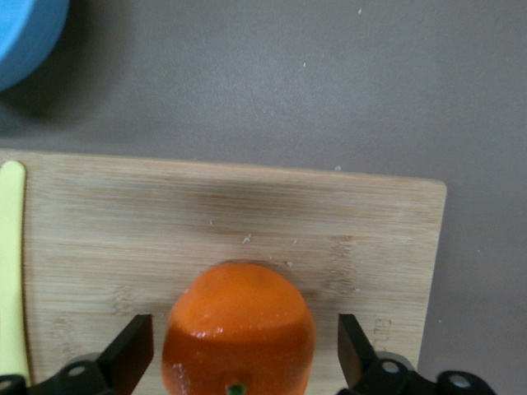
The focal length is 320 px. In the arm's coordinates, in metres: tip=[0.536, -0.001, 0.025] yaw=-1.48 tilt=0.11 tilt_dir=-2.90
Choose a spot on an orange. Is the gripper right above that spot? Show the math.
Orange: pixel (240, 330)
Spot straight below the gripper: (246, 321)
Error right in the image ≈ -0.001 m
Error up in the image ≈ 0.014 m, ignoring height (the point only appears below the landing spot because of the viewpoint)
Image right, in the arm's axes = (cos(yaw), sin(yaw)) = (cos(-1.48), sin(-1.48)) = (0.091, -0.996)
Image up, in the arm's axes = (-sin(yaw), cos(yaw)) = (0.996, 0.091)
Move = error right × image right + error up × image up = -0.001 × (0.091, -0.996) + 0.014 × (0.996, 0.091) = (0.014, 0.002) m
Target = tip + move = (0.536, -0.001) + (0.014, 0.002) = (0.550, 0.001) m
Length of the move = √(0.014² + 0.002²) = 0.014 m
Lined up (within 0.02 m)? 0.014 < 0.02, so yes
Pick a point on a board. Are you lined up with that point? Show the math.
Board: pixel (124, 231)
Spot straight below the gripper: (246, 321)
Error right in the image ≈ -0.066 m
Error up in the image ≈ 0.043 m
Image right, in the arm's axes = (cos(yaw), sin(yaw)) = (cos(-1.48), sin(-1.48)) = (0.091, -0.996)
Image up, in the arm's axes = (-sin(yaw), cos(yaw)) = (0.996, 0.091)
Move = error right × image right + error up × image up = -0.066 × (0.091, -0.996) + 0.043 × (0.996, 0.091) = (0.037, 0.070) m
Target = tip + move = (0.536, -0.001) + (0.037, 0.070) = (0.573, 0.069) m
Length of the move = √(0.037² + 0.070²) = 0.079 m
Lined up (within 0.02 m)? 0.079 ≥ 0.02, so no
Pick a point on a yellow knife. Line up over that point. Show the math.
Yellow knife: pixel (12, 272)
Spot straight below the gripper: (246, 321)
Error right in the image ≈ -0.128 m
Error up in the image ≈ 0.023 m
Image right, in the arm's axes = (cos(yaw), sin(yaw)) = (cos(-1.48), sin(-1.48)) = (0.091, -0.996)
Image up, in the arm's axes = (-sin(yaw), cos(yaw)) = (0.996, 0.091)
Move = error right × image right + error up × image up = -0.128 × (0.091, -0.996) + 0.023 × (0.996, 0.091) = (0.011, 0.130) m
Target = tip + move = (0.536, -0.001) + (0.011, 0.130) = (0.547, 0.129) m
Length of the move = √(0.011² + 0.130²) = 0.130 m
Lined up already (within 0.02 m)? 0.130 ≥ 0.02, so no
